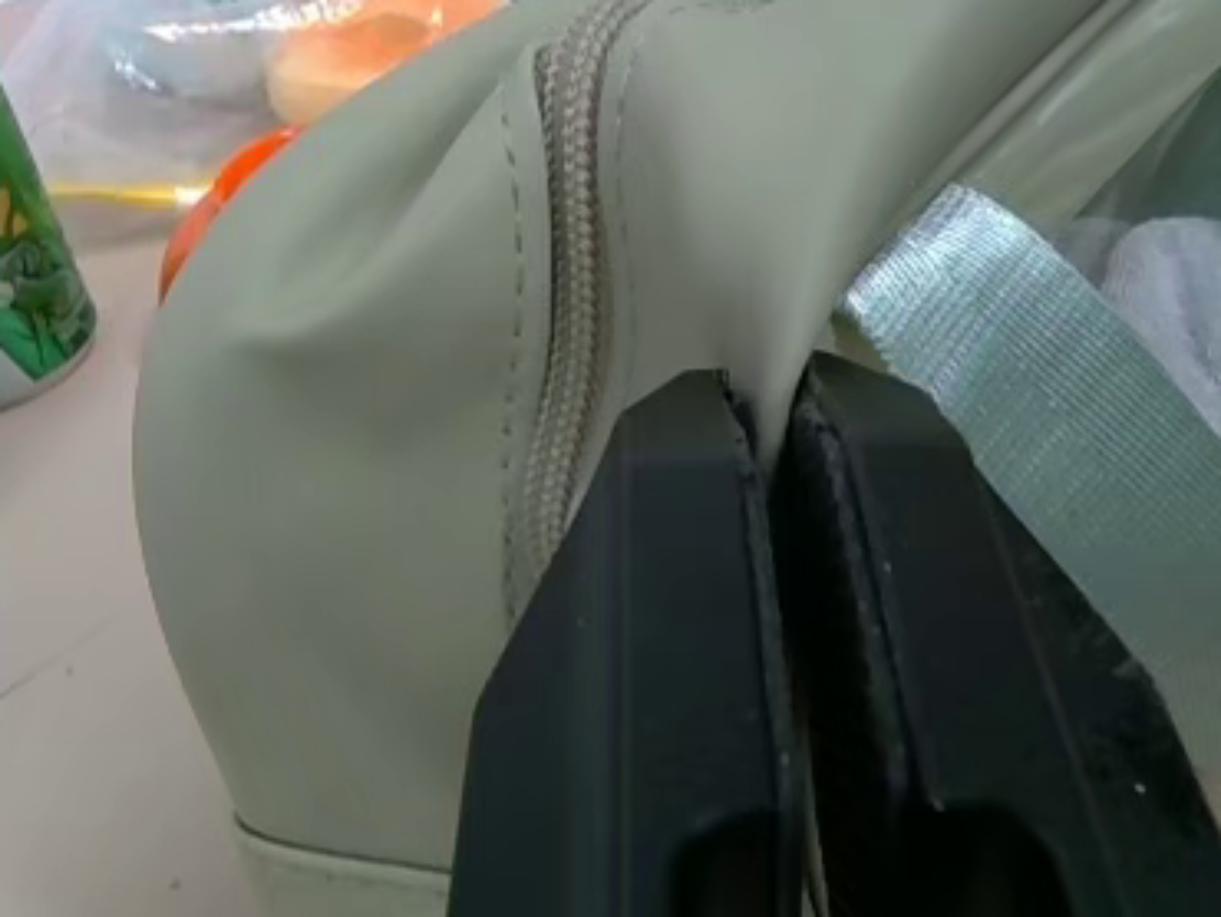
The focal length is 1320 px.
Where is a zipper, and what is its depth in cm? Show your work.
Location: (572, 64)
Endpoints: (517, 550), (604, 0)
Apparent span = √((604 − 517)² + (550 − 0)²) = 557 px
Actual span ≈ 5.2 cm
Distance = focal length × actual span / apparent span = 1320 × 5.2 / 557 = 12.3 cm
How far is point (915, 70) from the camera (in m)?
0.110
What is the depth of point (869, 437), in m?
0.078
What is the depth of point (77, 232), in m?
0.403
